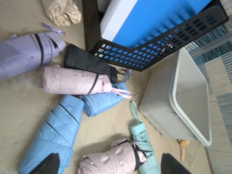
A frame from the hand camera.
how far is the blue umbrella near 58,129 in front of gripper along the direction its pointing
10.8 cm
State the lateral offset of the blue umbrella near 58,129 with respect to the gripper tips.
Left: 10.1 cm
